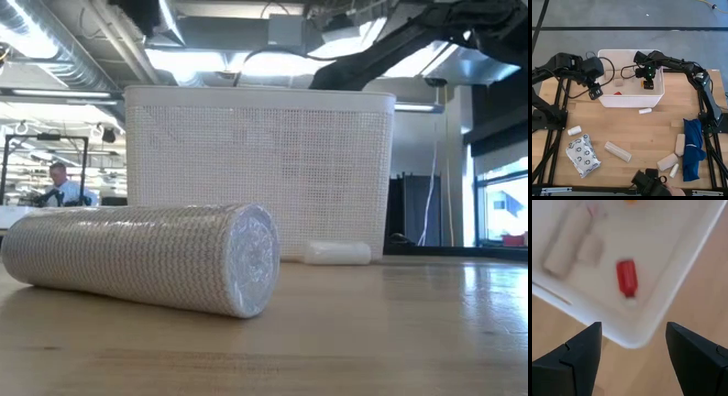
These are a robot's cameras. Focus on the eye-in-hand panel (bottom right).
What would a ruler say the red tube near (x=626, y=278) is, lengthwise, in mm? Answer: ~85 millimetres
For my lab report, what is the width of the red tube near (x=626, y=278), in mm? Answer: ~41 millimetres
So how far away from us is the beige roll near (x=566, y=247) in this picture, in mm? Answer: ~388 millimetres
